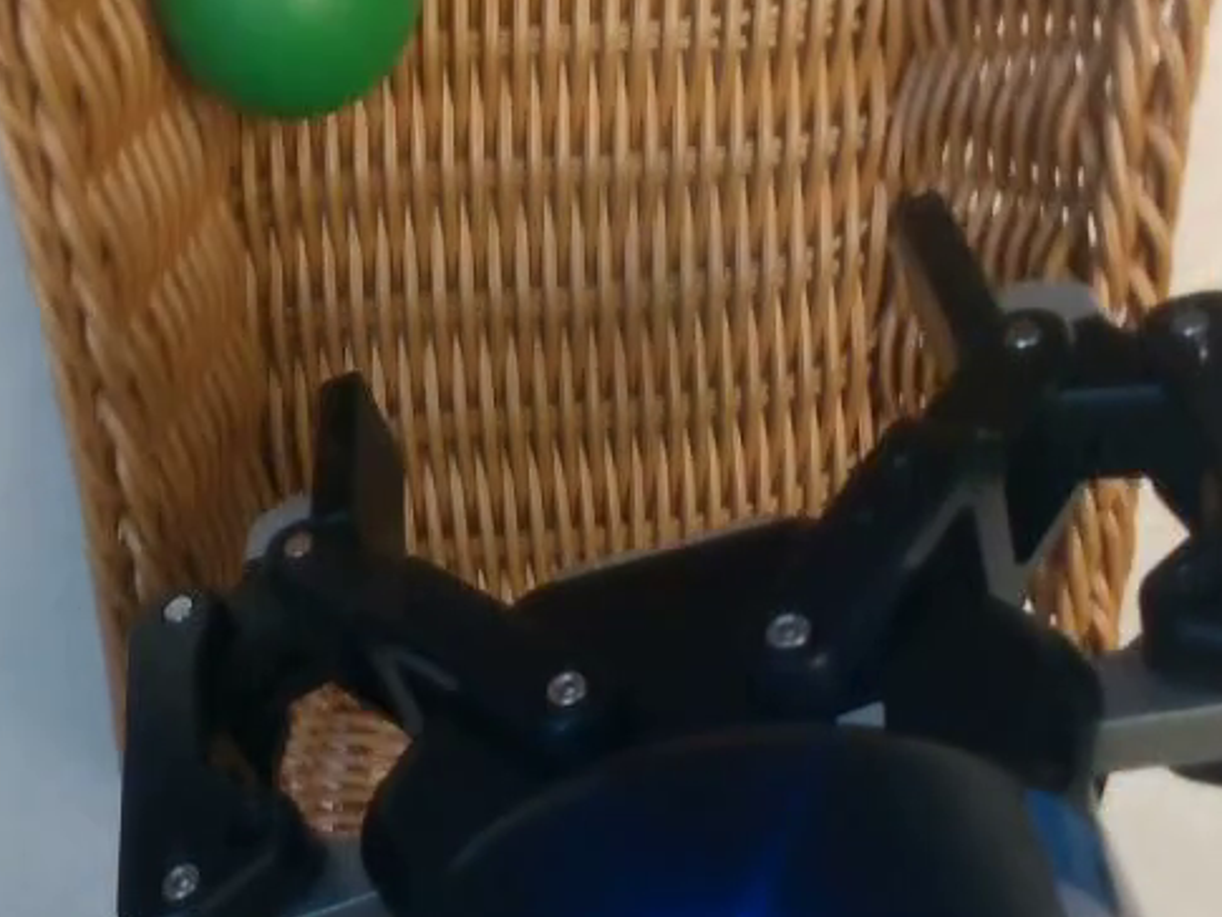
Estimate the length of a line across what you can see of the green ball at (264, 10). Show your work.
True size ≈ 4.6 cm
Opposite edges: (154, 10), (419, 10)
Size in the image = 419 - 154 = 265 px
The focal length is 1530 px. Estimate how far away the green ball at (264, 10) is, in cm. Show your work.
Depth = focal length × true size / size in the image = 1530 × 4.6 / 265 = 26.6 cm
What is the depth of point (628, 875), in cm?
11.5
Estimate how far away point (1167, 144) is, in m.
0.252
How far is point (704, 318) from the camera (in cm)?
30.9
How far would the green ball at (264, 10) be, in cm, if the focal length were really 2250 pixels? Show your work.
Depth = focal length × true size / size in the image = 2250 × 4.6 / 265 = 39.1 cm
